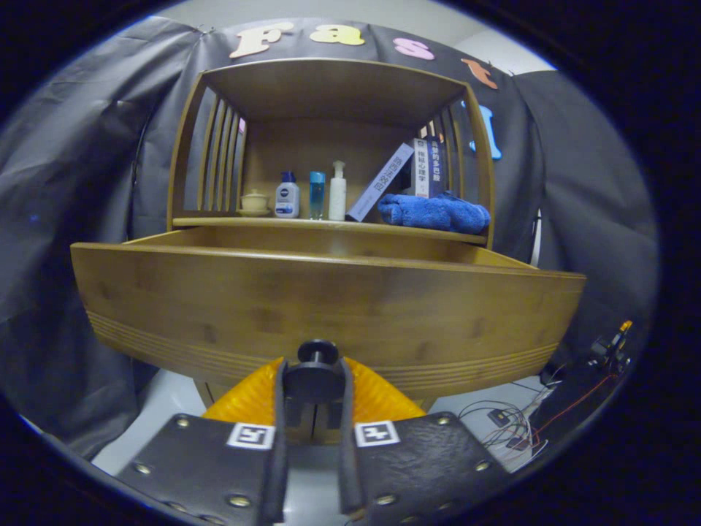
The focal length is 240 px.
Of pixel x=423, y=126 and pixel x=169, y=196, the more remote from the camera is pixel x=423, y=126.
In the real scene, pixel x=423, y=126 and pixel x=169, y=196 are separated by 28.3 inches, point to point.
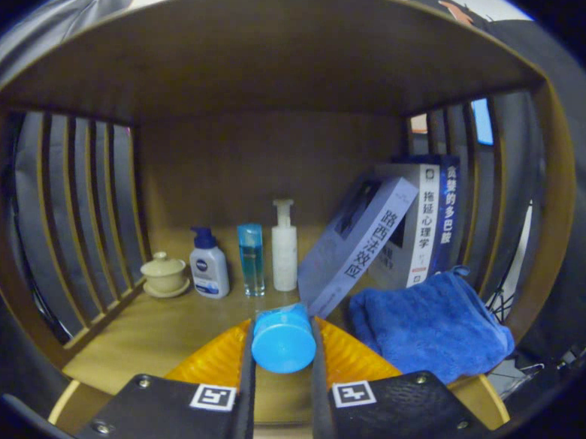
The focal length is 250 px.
Of pixel x=436, y=297 and pixel x=406, y=280, the more remote from the camera is pixel x=406, y=280.
In the real scene, pixel x=135, y=356 and pixel x=441, y=237 are separated by 17.9 inches, point to point.
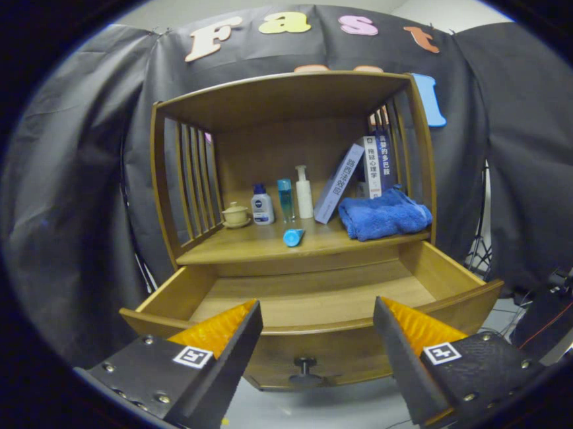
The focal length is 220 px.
Of pixel x=226, y=76 and pixel x=430, y=201, the more remote from the camera is pixel x=226, y=76.
In the real scene, pixel x=430, y=201 and pixel x=346, y=128 are separated by 17.8 inches, point to point.
